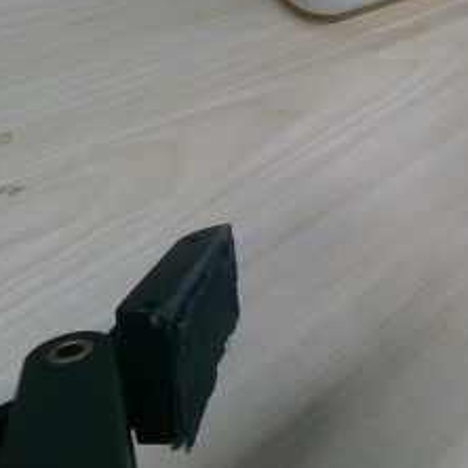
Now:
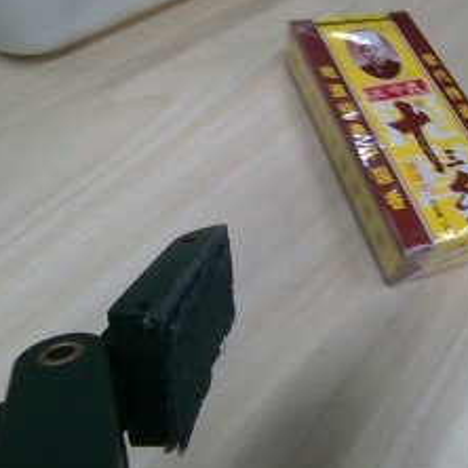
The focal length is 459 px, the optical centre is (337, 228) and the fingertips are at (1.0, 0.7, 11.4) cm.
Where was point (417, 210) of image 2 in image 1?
out of view
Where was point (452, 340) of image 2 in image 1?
out of view
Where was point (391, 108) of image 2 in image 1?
out of view
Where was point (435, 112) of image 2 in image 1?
out of view
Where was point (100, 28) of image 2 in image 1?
[372, 1]
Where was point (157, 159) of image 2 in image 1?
[415, 106]
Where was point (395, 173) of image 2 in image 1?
out of view
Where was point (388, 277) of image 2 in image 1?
out of view
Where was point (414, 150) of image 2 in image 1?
out of view
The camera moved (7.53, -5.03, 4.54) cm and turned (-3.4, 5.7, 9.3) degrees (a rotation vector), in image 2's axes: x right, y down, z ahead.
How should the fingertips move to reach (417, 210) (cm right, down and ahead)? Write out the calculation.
Match in image 1: out of view, so can't triangulate
Depth ≈ 15.4 cm
Right of the camera = (x − centre x) × depth / focal length = (417 − 337) × 15.4 / 459 = 2.7 cm
Down from the camera = (y − centre y) × depth / focal length = (210 − 228) × 15.4 / 459 = -0.6 cm
From the fingertips = (right, down, depth) − fingertips = (2.7, -0.6, 15.4) − (1.0, 0.7, 11.4) = (1.7, -1.3, 4.0) cm
Would closing now pinch that exact spot? no
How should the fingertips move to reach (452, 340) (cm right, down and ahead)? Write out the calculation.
Match in image 1: out of view, so can't triangulate
Depth ≈ 15.7 cm
Right of the camera = (x − centre x) × depth / focal length = (452 − 337) × 15.7 / 459 = 3.9 cm
Down from the camera = (y − centre y) × depth / focal length = (340 − 228) × 15.7 / 459 = 3.8 cm
From the fingertips = (right, down, depth) − fingertips = (3.9, 3.8, 15.7) − (1.0, 0.7, 11.4) = (2.9, 3.1, 4.3) cm
Would closing now pinch that exact spot? no
